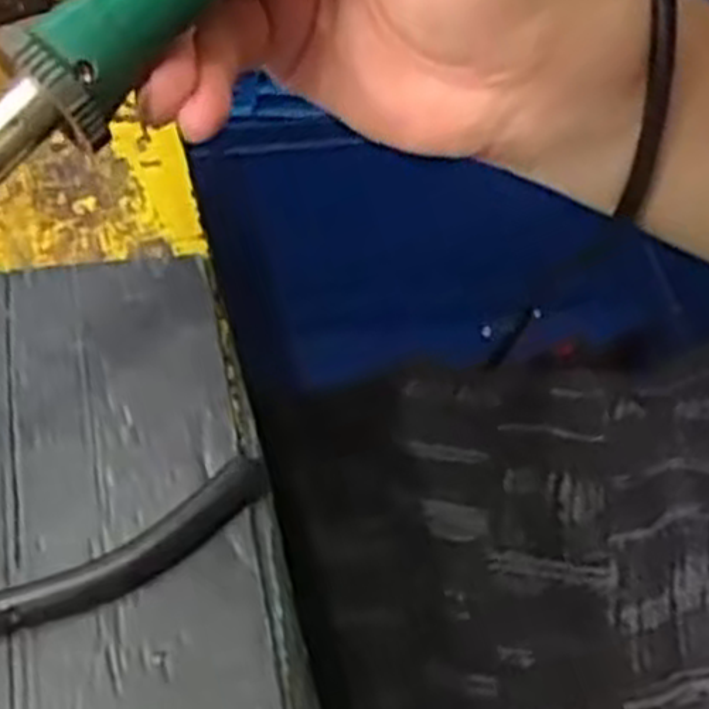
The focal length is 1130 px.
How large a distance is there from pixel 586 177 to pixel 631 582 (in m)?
0.17

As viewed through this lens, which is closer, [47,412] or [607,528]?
[47,412]

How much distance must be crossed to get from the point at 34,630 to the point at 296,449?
20.1 cm

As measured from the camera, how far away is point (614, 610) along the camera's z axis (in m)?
0.43

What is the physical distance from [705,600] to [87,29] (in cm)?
29.1

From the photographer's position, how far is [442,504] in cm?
46.2

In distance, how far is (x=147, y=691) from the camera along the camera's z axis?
28.8 centimetres

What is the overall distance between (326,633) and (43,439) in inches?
7.24

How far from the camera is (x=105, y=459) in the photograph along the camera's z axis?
1.042 ft

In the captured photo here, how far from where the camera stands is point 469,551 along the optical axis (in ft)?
1.49

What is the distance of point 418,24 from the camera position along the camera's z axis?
0.883 feet

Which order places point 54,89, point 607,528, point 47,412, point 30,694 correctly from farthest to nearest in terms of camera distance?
point 607,528
point 47,412
point 30,694
point 54,89

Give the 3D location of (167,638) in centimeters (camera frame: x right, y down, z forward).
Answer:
(-4.9, 7.4, 29.6)

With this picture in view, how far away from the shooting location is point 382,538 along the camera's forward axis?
0.46m

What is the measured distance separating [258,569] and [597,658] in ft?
0.55

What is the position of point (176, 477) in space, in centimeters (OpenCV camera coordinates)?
(-5.1, 3.5, 31.7)

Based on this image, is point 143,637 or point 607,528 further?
point 607,528

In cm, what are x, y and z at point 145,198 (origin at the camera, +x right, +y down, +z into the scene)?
(-7.0, -5.2, 37.0)

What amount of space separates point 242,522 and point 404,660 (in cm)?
15.5

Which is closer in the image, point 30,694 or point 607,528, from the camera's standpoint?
point 30,694

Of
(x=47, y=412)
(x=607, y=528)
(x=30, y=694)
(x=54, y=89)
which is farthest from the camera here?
(x=607, y=528)

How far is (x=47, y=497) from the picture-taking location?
0.31 m

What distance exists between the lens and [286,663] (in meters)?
0.30
